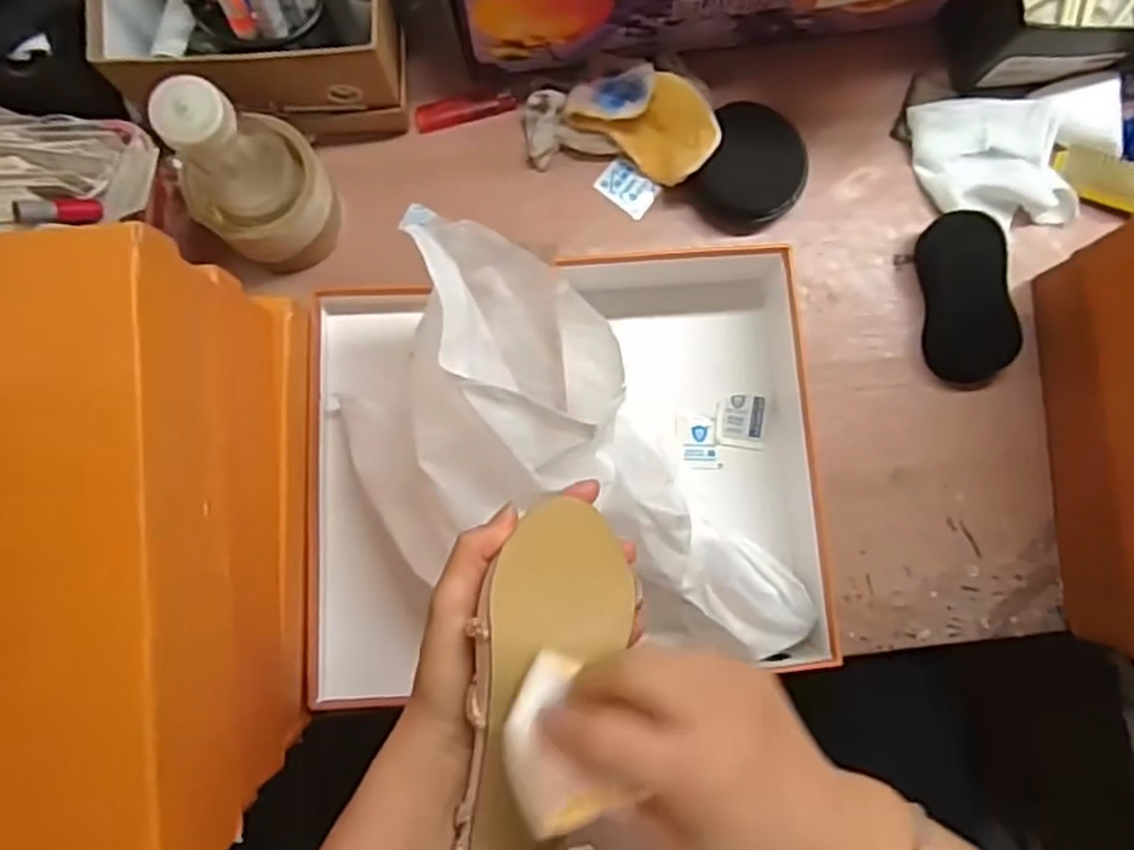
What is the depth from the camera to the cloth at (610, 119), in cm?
61.6
